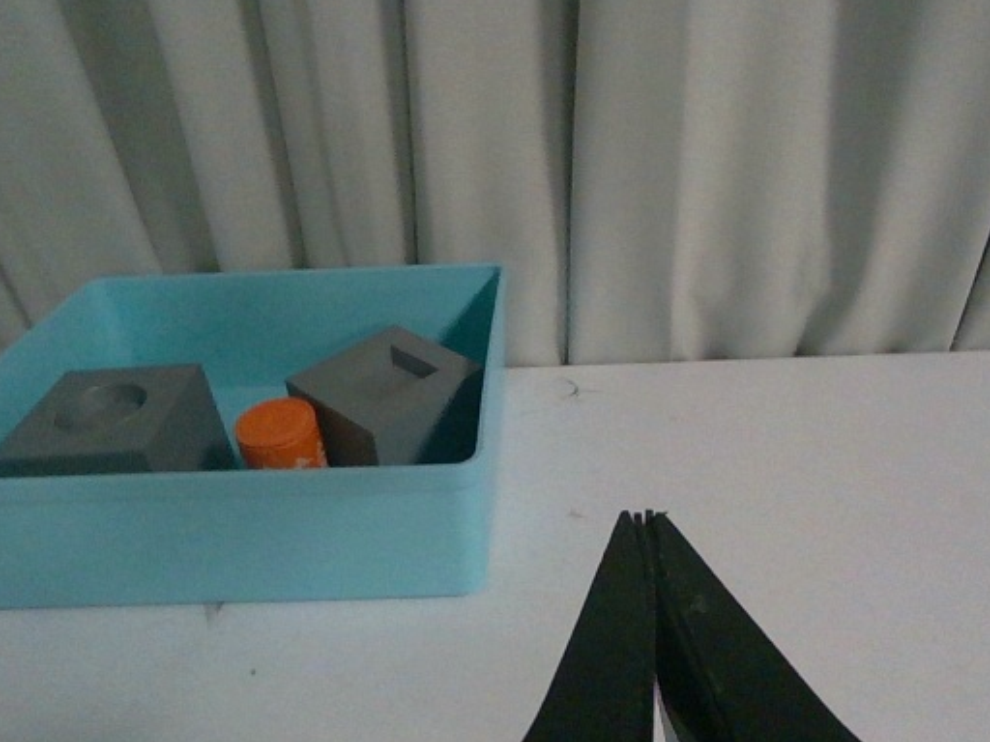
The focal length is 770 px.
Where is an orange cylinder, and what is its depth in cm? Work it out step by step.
Position in the image: (275, 433)
Edge pixels: (236, 433), (320, 433)
Size in the image = 320 − 236 = 84 px
Physical size ≈ 4.6 cm
Distance from the camera = focal length × physical size ÷ size in the image = 770 × 4.6 ÷ 84 = 42.2 cm
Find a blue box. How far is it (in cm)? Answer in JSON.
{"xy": [430, 526], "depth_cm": 39.8}
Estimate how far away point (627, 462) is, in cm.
53.2
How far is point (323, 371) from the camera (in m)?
0.487
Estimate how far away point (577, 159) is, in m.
0.530
